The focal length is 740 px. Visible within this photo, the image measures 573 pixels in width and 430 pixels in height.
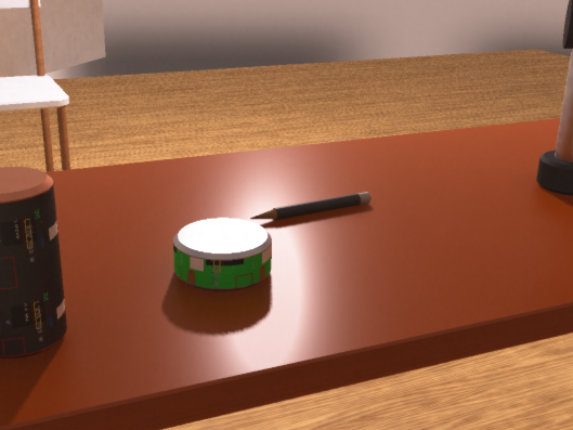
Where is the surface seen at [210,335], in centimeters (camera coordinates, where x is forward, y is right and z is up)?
(54.9, -5.6, -8.9)

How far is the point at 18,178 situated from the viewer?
49.7 centimetres

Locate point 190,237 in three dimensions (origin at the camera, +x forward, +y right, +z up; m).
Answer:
(0.630, -0.082, -0.019)

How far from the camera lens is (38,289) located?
49.9 centimetres

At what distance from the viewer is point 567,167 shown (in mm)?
852

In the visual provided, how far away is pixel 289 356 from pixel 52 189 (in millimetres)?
201

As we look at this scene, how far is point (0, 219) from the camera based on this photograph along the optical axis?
0.470 meters

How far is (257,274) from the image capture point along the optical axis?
62.0 centimetres

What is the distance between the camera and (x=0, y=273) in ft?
1.584

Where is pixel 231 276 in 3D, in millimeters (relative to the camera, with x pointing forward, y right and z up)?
(607, -45, -51)

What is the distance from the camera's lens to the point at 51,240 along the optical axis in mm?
502

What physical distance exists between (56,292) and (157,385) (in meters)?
0.100

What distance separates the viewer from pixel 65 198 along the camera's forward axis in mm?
812

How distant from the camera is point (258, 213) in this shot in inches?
30.85
